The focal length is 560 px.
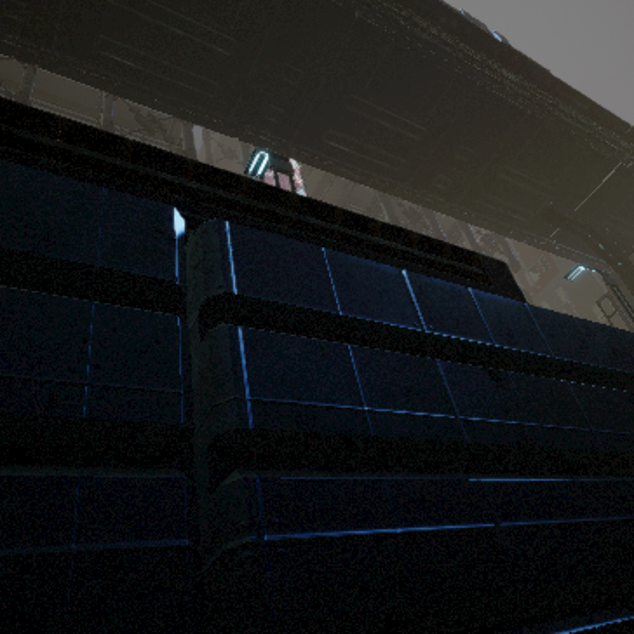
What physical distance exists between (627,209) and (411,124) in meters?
10.6

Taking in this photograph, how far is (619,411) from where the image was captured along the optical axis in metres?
4.74

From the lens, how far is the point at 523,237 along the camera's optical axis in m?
22.3

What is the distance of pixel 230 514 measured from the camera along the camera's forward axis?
103 inches

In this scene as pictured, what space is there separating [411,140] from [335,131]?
245 cm

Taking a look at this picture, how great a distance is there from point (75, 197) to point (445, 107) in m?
15.0

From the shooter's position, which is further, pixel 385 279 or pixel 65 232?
pixel 385 279

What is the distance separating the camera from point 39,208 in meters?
3.28

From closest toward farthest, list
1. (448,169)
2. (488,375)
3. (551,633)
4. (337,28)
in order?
(551,633), (488,375), (337,28), (448,169)

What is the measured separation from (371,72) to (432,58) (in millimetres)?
1740

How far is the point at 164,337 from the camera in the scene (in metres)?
3.07

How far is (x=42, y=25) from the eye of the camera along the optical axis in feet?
44.2

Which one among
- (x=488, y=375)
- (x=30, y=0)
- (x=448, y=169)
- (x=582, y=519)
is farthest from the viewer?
(x=448, y=169)

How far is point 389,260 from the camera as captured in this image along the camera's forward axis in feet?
18.6

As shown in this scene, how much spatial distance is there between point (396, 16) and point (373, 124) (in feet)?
9.62

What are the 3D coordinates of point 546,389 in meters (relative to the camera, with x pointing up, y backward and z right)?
(-0.60, -4.42, 1.92)

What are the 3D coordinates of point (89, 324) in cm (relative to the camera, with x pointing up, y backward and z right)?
(-4, -292, -109)

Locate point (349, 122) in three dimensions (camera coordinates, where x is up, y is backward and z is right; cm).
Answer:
(565, -1628, 102)

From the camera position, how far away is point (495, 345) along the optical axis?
450 centimetres

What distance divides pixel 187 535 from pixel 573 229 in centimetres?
2051

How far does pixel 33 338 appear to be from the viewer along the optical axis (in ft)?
8.99

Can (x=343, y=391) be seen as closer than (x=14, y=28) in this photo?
Yes

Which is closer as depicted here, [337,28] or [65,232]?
[65,232]
